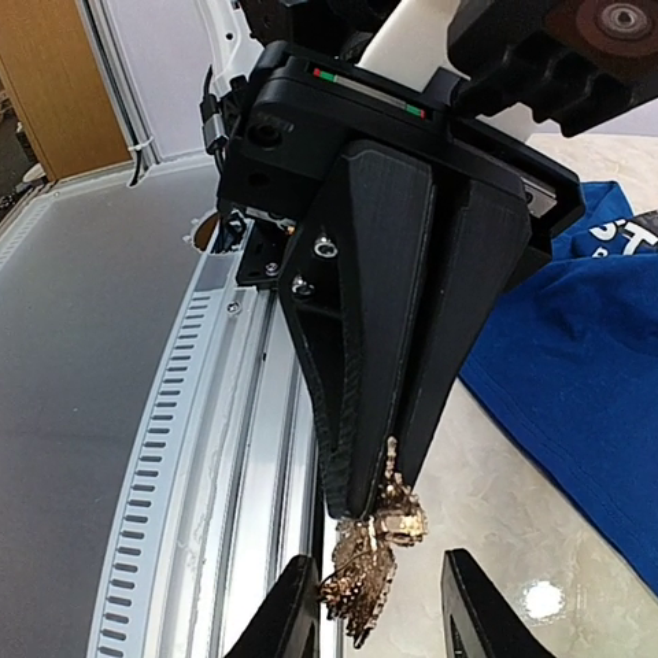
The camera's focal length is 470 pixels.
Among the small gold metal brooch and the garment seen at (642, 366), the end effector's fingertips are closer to the small gold metal brooch.
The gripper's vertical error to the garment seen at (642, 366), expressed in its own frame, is 0.052 m down.
